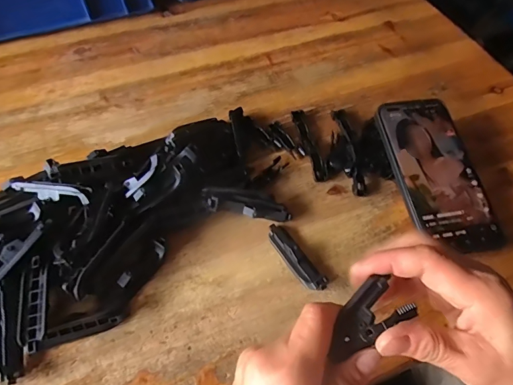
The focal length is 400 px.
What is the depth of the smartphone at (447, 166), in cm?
38.2
